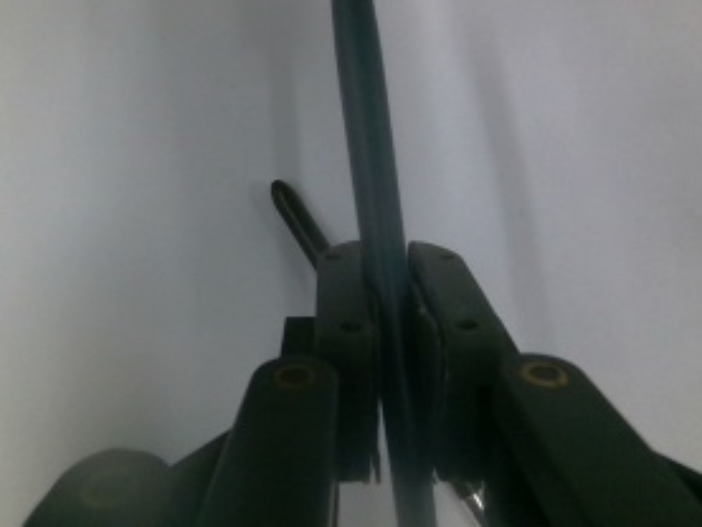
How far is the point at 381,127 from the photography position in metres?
0.10

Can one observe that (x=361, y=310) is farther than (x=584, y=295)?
No

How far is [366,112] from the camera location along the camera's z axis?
95 millimetres

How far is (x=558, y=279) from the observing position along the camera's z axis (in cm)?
16.3

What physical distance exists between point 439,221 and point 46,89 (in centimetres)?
13.2

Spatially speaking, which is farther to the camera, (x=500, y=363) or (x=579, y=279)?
(x=579, y=279)

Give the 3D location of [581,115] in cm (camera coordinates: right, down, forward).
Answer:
(7.2, -4.6, 17.2)

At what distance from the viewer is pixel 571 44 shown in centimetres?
17.6

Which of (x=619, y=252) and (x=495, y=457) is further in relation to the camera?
(x=619, y=252)

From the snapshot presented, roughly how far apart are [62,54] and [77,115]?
0.02 metres

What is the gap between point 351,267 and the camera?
0.10m

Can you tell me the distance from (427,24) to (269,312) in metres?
0.10

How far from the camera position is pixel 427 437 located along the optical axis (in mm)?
89

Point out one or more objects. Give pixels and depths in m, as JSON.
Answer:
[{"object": "teal barrel", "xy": [363, 105], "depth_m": 0.095}]

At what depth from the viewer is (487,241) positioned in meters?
0.17

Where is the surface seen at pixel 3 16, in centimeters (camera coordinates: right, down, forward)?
(-11.5, -8.2, 17.7)

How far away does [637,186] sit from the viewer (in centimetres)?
16.8

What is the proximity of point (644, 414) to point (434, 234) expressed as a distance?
0.08 meters
